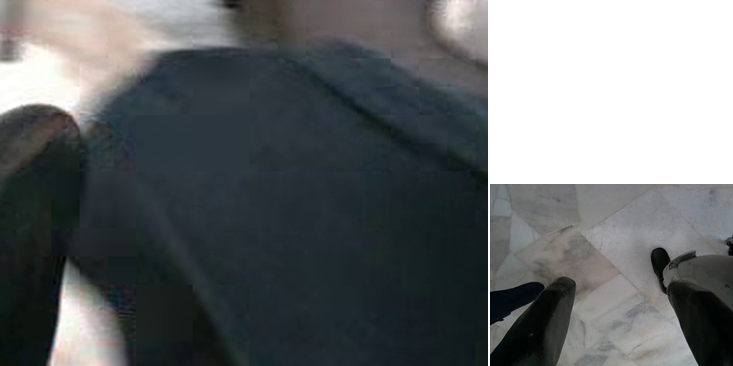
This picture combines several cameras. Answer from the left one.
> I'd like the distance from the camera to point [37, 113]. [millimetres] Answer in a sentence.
Point [37, 113] sits 89 millimetres from the camera.
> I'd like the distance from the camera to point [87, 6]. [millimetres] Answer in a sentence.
Point [87, 6] sits 912 millimetres from the camera.
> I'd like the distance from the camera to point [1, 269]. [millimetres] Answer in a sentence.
Point [1, 269] sits 70 millimetres from the camera.
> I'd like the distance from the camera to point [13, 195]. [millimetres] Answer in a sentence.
Point [13, 195] sits 73 millimetres from the camera.
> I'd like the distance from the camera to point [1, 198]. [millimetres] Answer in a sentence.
Point [1, 198] sits 71 millimetres from the camera.
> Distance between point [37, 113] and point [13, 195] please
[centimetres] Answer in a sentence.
As the crow flies, point [37, 113] to point [13, 195] is 1.9 centimetres.
